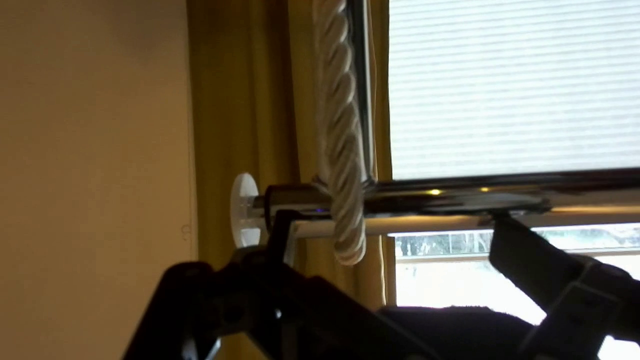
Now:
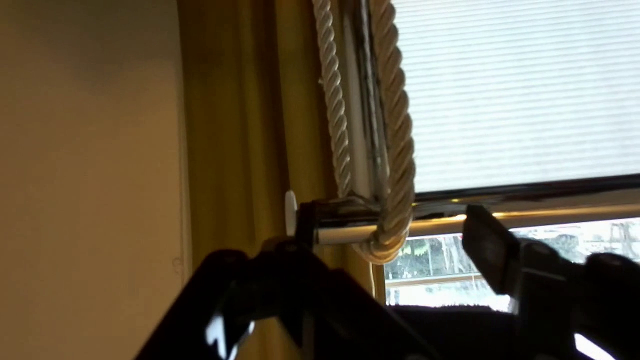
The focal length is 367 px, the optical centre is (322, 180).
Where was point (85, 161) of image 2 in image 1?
[93, 123]
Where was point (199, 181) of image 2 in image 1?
[205, 147]
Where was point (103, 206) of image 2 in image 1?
[111, 169]
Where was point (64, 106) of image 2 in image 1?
[71, 65]
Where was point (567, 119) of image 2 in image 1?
[608, 89]
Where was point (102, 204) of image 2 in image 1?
[111, 167]
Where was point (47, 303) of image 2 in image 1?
[60, 262]
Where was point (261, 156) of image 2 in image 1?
[268, 122]
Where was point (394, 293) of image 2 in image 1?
[405, 269]
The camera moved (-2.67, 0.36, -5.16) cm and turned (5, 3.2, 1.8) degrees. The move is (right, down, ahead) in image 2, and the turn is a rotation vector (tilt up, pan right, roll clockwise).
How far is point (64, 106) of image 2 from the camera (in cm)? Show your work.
Match in image 1: (71, 65)
Lens distortion: small
With the camera's turn undone = (71, 65) rotated by (-5, -3.2, -1.8) degrees = (43, 104)
Shift in x = 43 − 64 = -21 px
Pixels from centre = 43 − 322 = -279 px
Depth = (focal length × move right − pixels from centre × move ahead) / shift = (367 × (-2.67) − (-279) × (-5.16)) / (-21) = (-979.89 − 1439.64) / (-21) = -2419.53 / (-21) = 115.2 cm
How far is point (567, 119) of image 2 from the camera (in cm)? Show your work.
Match in image 1: (608, 89)
Lens distortion: small
With the camera's turn undone = (608, 89) rotated by (-5, -3.2, -1.8) degrees = (569, 117)
Shift in x = 569 − 567 = 2 px, too small to triangulate
Depth ≈ 106.1 cm
